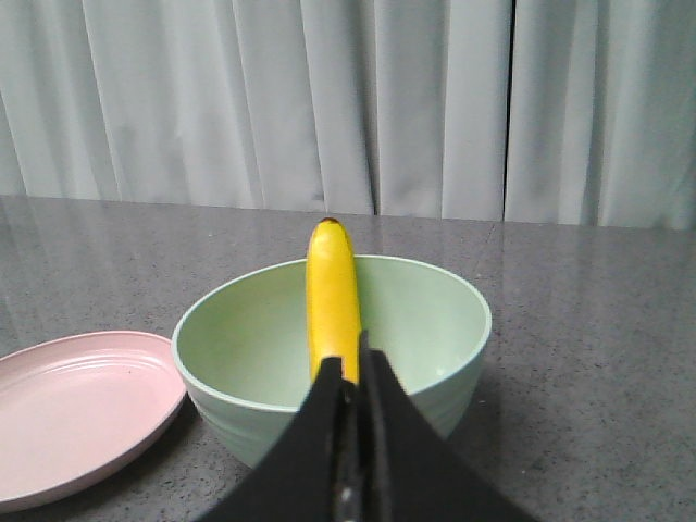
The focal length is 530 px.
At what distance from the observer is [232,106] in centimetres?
87.9

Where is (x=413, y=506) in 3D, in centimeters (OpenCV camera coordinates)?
(0.8, 3.0, 6.3)

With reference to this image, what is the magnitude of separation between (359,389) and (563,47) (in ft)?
2.347

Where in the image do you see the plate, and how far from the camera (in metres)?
(76, 402), 0.433 metres

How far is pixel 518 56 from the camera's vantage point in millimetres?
708

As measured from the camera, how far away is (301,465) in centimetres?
7.3

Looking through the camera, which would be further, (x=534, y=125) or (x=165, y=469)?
(x=534, y=125)

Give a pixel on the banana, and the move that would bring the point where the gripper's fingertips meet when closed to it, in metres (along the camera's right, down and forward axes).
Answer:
[332,299], offset (-0.012, 0.005, 0.272)

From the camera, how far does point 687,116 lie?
66.0 centimetres

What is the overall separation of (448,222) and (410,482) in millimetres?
755

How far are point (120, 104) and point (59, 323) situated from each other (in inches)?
20.32

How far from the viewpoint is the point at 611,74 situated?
2.255 feet

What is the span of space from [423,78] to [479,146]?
0.124 metres

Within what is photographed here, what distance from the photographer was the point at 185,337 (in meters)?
0.347

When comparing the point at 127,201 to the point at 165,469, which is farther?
the point at 127,201

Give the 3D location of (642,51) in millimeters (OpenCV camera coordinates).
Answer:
(358, -237, 650)

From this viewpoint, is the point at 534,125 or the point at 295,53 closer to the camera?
the point at 534,125

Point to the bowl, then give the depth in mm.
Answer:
[239, 348], 401 mm

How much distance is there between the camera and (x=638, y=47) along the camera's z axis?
0.650 metres

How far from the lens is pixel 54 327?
1.875 ft
